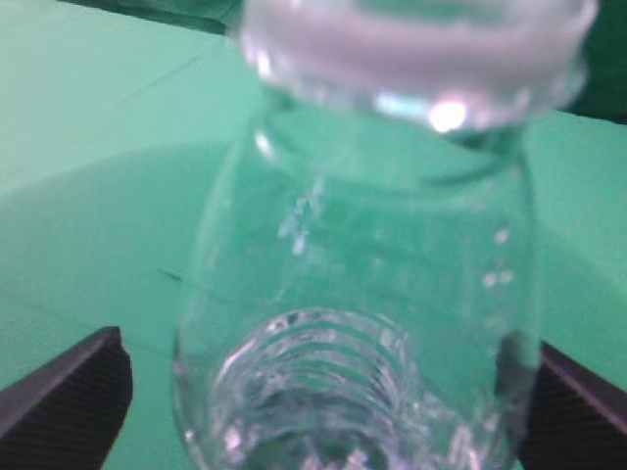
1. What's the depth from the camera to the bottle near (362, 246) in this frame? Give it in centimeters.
That's 27.6 centimeters.
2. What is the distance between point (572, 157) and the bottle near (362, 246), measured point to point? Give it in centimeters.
My estimate is 19.9 centimeters.
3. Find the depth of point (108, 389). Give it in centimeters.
Somewhere near 10.5 centimeters.
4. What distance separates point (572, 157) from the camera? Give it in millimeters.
Maybe 365 millimeters.
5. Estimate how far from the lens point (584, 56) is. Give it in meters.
Roughly 0.414 meters from the viewpoint.
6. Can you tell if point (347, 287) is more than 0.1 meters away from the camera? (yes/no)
Yes.
